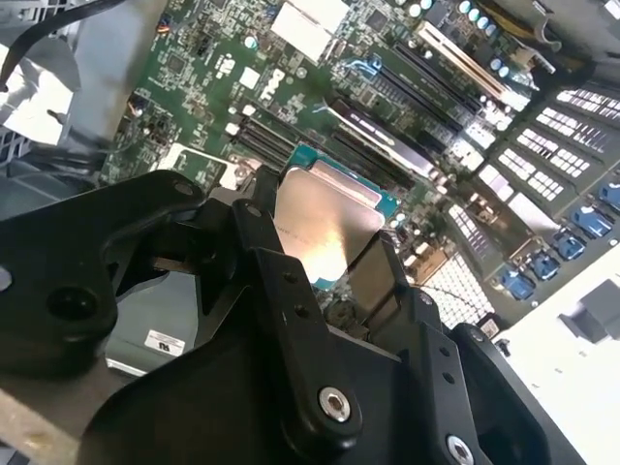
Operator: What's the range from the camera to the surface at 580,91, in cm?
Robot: 28.4 cm
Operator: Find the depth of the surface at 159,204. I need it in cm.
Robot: 9.3 cm
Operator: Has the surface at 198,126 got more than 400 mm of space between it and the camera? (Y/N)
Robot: N
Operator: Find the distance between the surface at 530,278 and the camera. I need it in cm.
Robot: 26.7 cm
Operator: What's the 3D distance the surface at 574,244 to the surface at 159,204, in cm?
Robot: 26.0 cm
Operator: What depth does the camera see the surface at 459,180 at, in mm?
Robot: 356 mm
